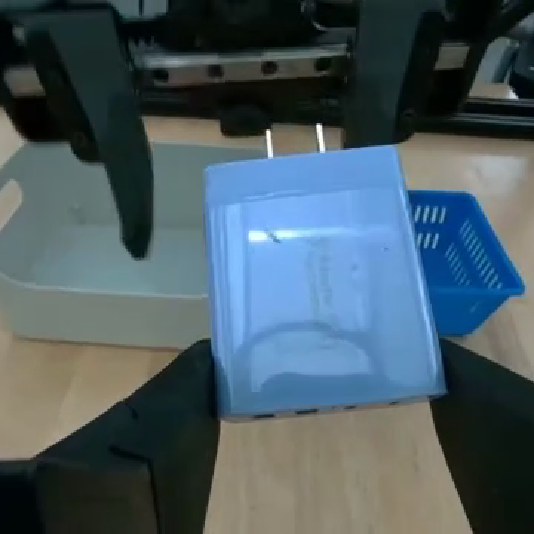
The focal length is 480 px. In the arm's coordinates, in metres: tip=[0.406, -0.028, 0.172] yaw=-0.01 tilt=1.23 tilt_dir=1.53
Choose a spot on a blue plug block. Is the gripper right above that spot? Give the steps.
Blue plug block: at (324, 335)
Going straight down, the gripper lands at: (321, 355)
Error right in the picture ≈ -0.002 m
Error up in the picture ≈ -0.006 m, ignoring height (the point only appears above the landing spot because of the viewpoint)
Picture right, in the arm's axes = (cos(yaw), sin(yaw)) = (cos(-0.01), sin(-0.01)) = (1.000, -0.010)
Picture up, in the arm's axes = (-sin(yaw), cos(yaw)) = (0.010, 1.000)
Move = error right × picture right + error up × picture up = -0.002 × (1.000, -0.010) + (-0.006) × (0.010, 1.000) = (-0.002, -0.006) m
Target = tip + move = (0.406, -0.028) + (-0.002, -0.006) = (0.404, -0.034) m
Distance to move = √((-0.002)² + (-0.006)²) = 0.006 m
Lined up (within 0.02 m)? 0.006 < 0.02, so yes
